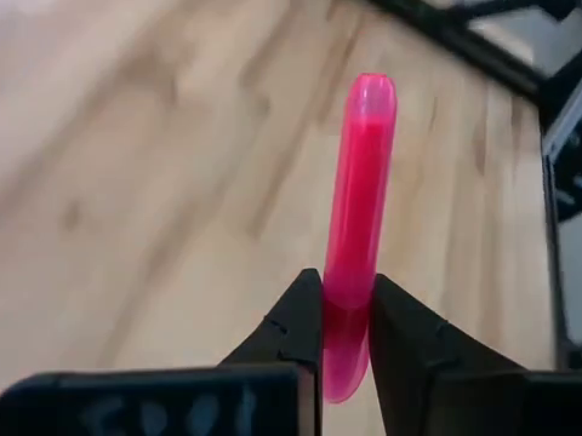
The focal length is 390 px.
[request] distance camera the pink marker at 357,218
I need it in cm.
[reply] 8.7cm
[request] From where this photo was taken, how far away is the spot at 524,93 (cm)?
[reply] 58.4cm
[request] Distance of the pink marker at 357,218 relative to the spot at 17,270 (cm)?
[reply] 25.6cm
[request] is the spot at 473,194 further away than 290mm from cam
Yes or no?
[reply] yes
